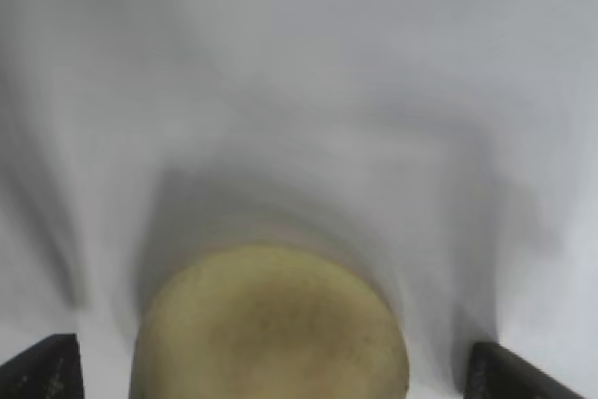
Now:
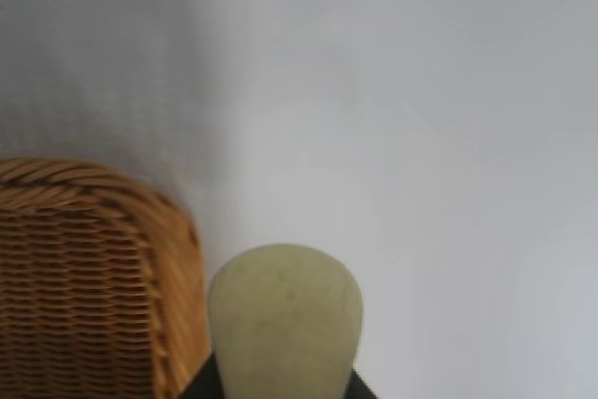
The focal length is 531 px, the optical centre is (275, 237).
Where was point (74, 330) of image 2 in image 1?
out of view
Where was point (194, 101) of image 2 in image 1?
out of view
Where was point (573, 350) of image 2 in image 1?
[575, 367]
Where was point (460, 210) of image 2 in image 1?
[297, 130]
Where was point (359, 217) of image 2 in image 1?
[104, 182]
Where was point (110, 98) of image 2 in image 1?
out of view
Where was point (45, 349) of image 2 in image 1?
out of view
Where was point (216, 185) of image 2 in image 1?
out of view
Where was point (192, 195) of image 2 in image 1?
out of view
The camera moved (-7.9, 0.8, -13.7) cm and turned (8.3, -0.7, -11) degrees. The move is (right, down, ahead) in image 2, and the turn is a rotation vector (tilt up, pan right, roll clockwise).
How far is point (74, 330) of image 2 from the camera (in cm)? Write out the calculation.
In image 1: out of view, so can't triangulate
Depth ≈ 30.0 cm
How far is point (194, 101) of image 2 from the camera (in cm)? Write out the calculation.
In image 1: out of view, so can't triangulate
Depth ≈ 26.6 cm
